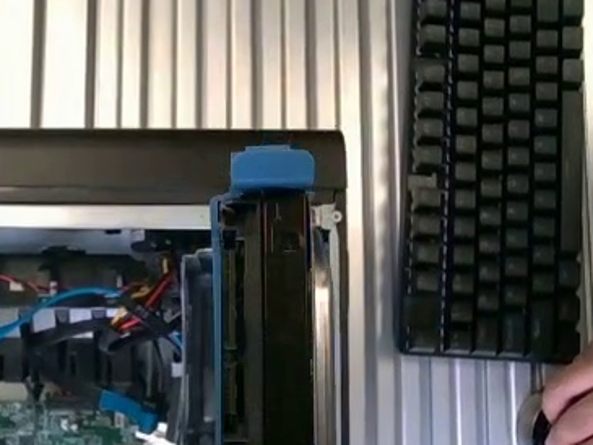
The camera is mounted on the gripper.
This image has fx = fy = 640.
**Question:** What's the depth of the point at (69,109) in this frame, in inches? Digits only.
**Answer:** 18.1

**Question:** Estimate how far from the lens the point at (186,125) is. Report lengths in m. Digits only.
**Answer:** 0.469

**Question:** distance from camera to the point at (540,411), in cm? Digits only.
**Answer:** 45.4

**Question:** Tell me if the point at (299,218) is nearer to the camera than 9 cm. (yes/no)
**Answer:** No.

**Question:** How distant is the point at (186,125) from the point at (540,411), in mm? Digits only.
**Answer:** 320

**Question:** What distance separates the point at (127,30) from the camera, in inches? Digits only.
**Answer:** 18.7

